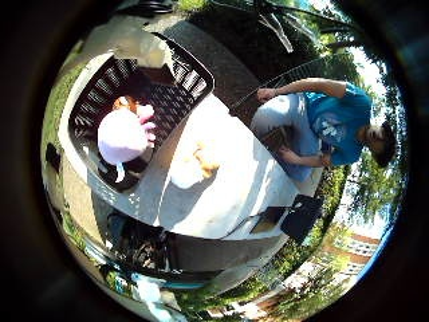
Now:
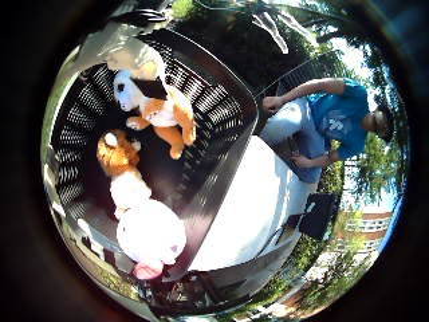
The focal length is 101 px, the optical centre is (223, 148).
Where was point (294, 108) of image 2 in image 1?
[283, 99]
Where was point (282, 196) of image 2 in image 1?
[259, 181]
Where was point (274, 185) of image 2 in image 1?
[249, 166]
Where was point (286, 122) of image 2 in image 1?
[270, 111]
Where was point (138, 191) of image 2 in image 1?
[131, 130]
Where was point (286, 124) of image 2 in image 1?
[270, 112]
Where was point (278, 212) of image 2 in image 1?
[253, 196]
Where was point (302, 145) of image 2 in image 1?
[294, 142]
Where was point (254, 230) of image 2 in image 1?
[222, 203]
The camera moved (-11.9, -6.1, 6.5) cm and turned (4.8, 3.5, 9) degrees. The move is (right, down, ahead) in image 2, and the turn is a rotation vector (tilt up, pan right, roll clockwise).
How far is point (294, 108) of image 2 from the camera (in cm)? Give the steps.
Match in image 1: (283, 99)
Lens distortion: too large to triangulate
Estimated depth ~ 44.2 cm
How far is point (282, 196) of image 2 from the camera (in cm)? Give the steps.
Match in image 1: (259, 181)
Lens distortion: too large to triangulate
Estimated depth ~ 46.7 cm
